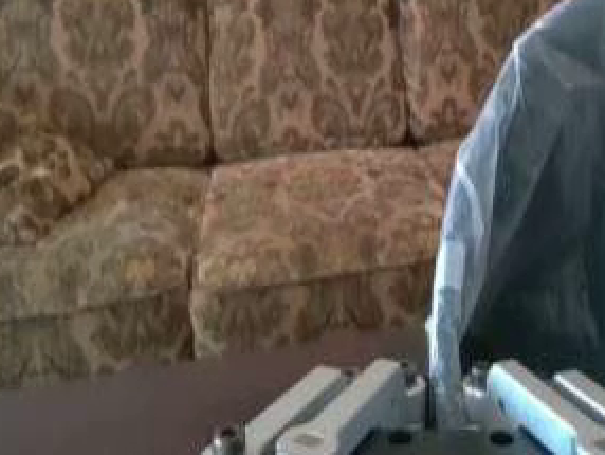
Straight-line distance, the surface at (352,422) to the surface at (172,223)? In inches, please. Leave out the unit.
55.4
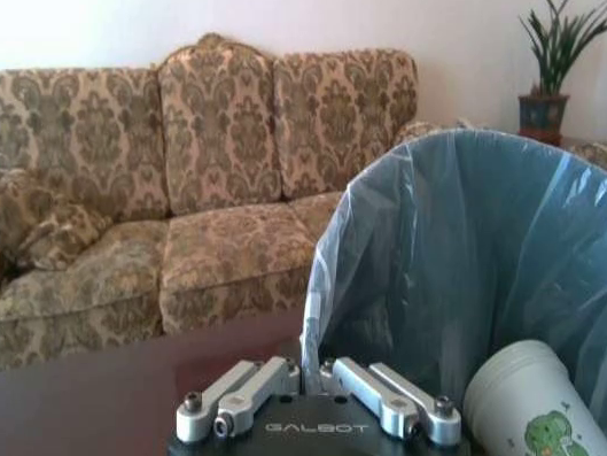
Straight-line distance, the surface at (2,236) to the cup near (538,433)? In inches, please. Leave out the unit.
58.2
